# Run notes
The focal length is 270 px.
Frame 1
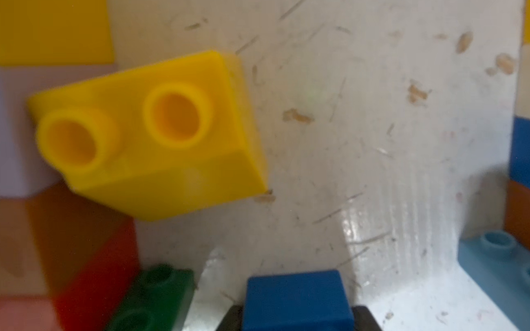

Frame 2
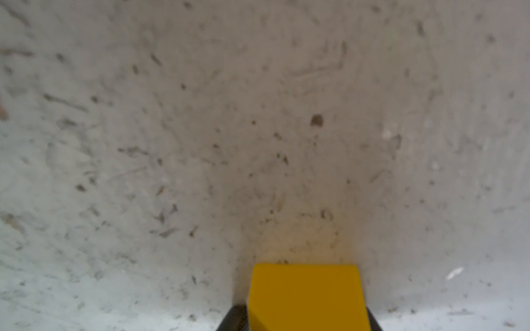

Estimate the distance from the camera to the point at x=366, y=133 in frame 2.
about 5.8 cm

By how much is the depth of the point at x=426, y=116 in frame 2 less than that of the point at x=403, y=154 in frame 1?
2.2 cm

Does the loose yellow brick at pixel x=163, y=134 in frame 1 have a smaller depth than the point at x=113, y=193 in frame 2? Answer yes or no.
yes

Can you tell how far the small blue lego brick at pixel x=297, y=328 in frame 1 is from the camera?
about 7.0 cm

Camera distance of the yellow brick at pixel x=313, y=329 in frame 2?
about 6.7 cm

